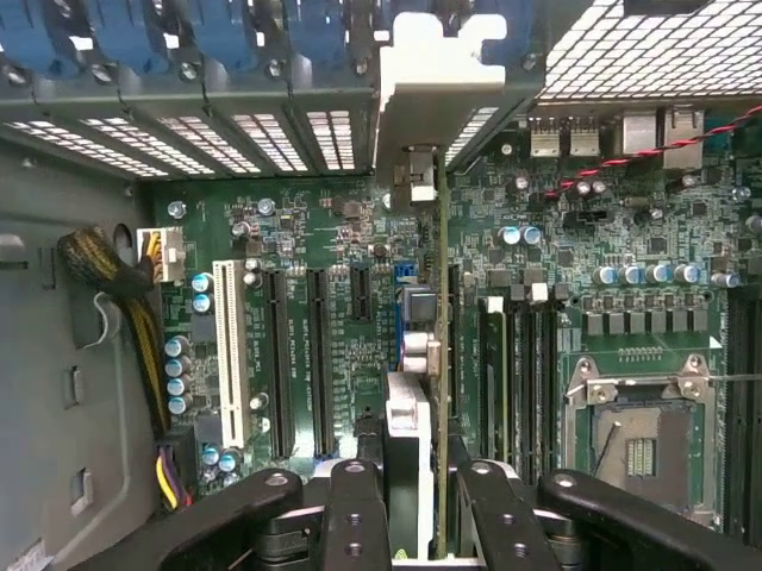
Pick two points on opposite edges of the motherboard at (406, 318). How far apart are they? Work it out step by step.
Real size ≈ 27.6 cm
Opposite edges: (164, 307), (726, 333)
Size in the image = sqrt((726 - 164)^2 + (333 - 307)^2) = 563 px
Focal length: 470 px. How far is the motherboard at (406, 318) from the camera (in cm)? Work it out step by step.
Depth = focal length * real size / size in the image = 470 * 27.6 / 563 = 23.0 cm
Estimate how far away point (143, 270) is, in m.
0.174
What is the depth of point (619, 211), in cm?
22.5
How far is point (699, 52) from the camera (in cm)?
14.5
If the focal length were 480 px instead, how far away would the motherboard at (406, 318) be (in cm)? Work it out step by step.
Depth = focal length * real size / size in the image = 480 * 27.6 / 563 = 23.5 cm
